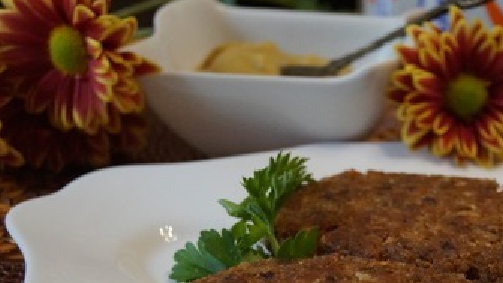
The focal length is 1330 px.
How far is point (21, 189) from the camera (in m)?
0.475
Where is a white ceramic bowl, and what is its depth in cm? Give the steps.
Location: (264, 96)
Edge pixels: (144, 78), (386, 81)
Size in the image = sqrt((386 - 144)^2 + (81 - 78)^2) = 242 px
Actual size ≈ 9.0 cm
Distance from the camera = focal length * actual size / size in the image = 1330 * 9.0 / 242 = 49.5 cm
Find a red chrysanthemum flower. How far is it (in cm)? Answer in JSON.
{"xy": [68, 50], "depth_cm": 46.1}
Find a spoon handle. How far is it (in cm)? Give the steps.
Location: (367, 48)
Edge pixels: (283, 74), (451, 2)
Size in the image = sqrt((451 - 283)^2 + (74 - 2)^2) = 183 px
Actual size ≈ 7.0 cm
Distance from the camera = focal length * actual size / size in the image = 1330 * 7.0 / 183 = 50.9 cm
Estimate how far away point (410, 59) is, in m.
0.488
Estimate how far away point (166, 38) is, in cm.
51.1
